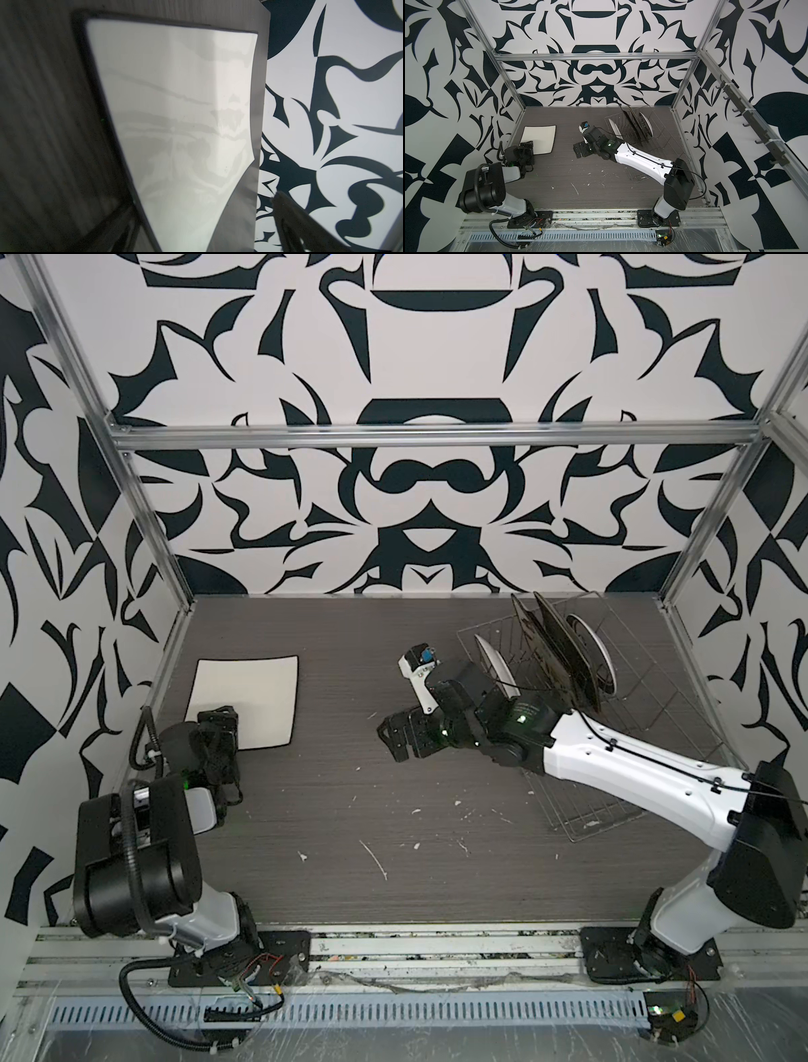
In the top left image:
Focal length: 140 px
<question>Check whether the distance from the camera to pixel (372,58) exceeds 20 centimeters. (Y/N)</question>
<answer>Y.</answer>
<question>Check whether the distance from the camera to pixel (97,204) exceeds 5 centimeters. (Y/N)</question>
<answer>Y.</answer>
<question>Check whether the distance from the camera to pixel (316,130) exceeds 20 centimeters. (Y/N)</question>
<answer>Y.</answer>
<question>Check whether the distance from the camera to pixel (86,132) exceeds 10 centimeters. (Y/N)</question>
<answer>N.</answer>
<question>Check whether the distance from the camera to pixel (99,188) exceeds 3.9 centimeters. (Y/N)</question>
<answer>Y.</answer>
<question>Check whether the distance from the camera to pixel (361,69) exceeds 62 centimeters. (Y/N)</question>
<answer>N.</answer>
